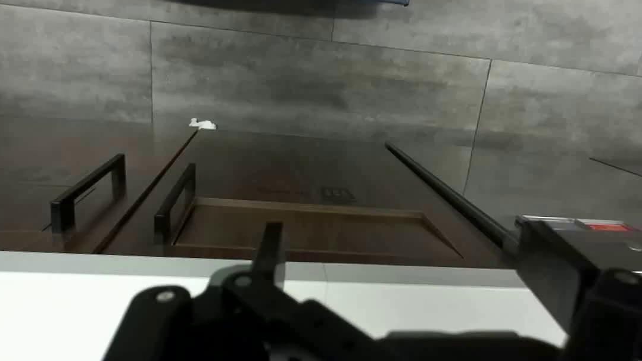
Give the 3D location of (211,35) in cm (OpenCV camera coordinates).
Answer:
(-29.9, -39.8, 119.9)

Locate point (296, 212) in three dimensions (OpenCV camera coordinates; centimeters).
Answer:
(-3.8, 5.1, 68.1)

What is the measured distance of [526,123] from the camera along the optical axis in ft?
4.425

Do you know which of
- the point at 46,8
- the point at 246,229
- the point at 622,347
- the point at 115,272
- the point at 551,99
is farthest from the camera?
the point at 551,99

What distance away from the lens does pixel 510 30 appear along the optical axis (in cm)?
126.8

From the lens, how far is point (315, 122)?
4.232ft

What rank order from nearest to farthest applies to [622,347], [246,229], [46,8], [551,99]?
[622,347]
[246,229]
[46,8]
[551,99]

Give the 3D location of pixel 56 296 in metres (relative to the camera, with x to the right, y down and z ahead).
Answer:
(-0.239, 0.105, 0.394)

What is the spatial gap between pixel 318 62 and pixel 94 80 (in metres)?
0.618

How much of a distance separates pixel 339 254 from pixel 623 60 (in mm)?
1266

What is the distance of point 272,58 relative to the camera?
1.230 metres

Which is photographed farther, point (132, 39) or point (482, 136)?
point (482, 136)

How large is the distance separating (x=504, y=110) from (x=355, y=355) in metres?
1.389

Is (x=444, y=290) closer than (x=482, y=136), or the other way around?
(x=444, y=290)

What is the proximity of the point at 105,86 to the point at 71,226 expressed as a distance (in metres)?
0.818

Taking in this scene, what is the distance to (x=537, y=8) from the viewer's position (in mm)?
1259

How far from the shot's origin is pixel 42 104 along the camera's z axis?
3.965ft

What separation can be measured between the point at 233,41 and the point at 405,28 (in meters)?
0.483

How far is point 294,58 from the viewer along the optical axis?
1235 millimetres

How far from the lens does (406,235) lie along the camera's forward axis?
63.3 centimetres

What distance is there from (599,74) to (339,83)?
0.795 m

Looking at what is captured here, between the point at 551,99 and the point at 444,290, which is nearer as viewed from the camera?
the point at 444,290

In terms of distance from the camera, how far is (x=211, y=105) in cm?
124.9
